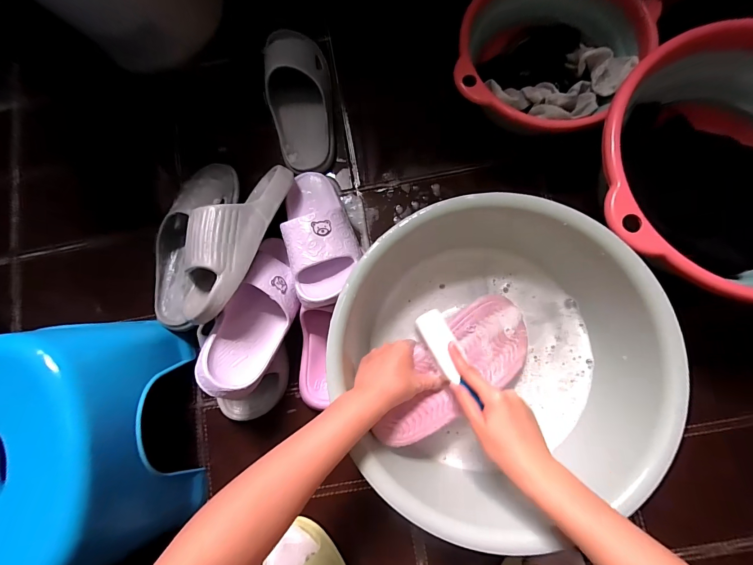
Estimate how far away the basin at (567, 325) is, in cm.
44.6
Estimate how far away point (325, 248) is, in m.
0.47
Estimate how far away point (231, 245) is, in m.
0.43
